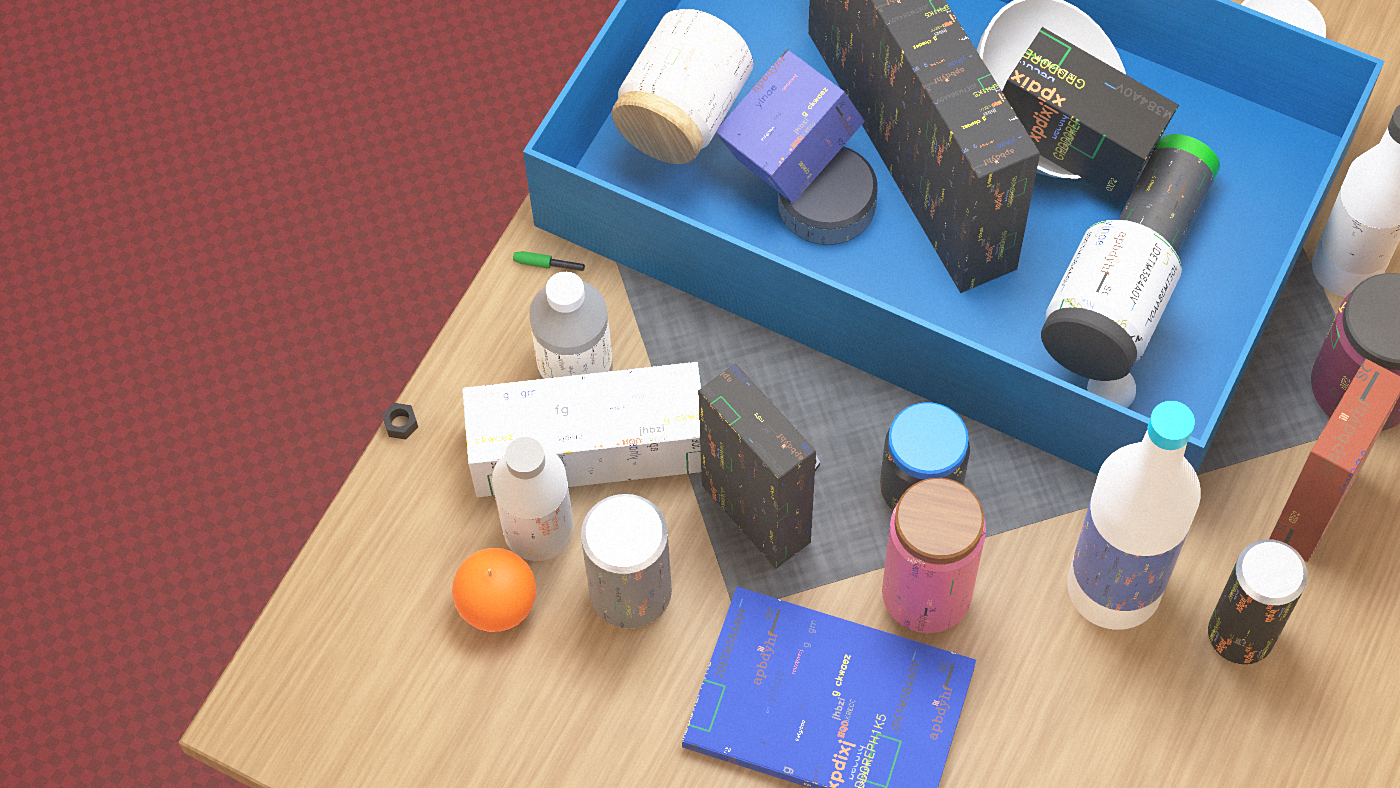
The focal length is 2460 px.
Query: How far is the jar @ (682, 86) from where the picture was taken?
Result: Around 2.01 m
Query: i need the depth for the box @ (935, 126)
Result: Around 1.97 m
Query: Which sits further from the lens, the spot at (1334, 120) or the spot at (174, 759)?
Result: The spot at (174, 759)
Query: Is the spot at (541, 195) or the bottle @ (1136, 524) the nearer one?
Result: The bottle @ (1136, 524)
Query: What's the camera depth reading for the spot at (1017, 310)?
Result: Around 2.08 m
